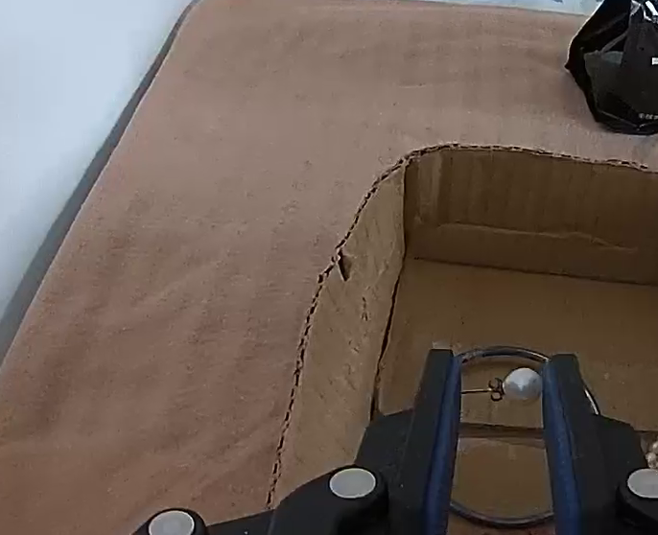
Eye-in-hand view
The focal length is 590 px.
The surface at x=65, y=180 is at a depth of 0.323 metres.
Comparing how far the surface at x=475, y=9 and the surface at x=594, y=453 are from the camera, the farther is the surface at x=475, y=9.
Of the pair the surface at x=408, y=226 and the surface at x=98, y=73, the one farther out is the surface at x=98, y=73.
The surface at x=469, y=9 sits 0.417 metres from the camera.
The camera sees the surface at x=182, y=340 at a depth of 0.253 metres.
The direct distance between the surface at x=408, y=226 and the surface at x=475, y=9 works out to 0.257 metres.
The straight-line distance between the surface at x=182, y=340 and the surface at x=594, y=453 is 0.201 metres.
